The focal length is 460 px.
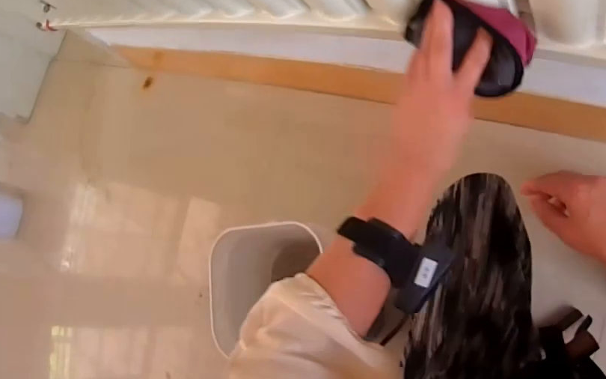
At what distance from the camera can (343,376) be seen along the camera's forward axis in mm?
345

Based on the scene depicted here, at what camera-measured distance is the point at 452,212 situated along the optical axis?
22.68 inches

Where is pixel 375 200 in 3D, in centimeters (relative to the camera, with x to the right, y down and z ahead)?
(6.6, 1.0, 41.7)

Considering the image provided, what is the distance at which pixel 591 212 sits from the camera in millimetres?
329

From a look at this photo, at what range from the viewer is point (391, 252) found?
15.40 inches

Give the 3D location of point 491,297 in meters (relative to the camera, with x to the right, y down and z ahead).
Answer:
(0.218, 0.132, 0.507)

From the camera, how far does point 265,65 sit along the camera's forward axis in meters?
0.99

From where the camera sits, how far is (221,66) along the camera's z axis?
111.3cm

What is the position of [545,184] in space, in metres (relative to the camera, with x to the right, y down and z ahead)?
(0.227, -0.002, 0.391)

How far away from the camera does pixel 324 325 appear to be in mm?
354

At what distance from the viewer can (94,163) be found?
192.5cm

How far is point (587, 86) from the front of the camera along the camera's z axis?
57.1 centimetres
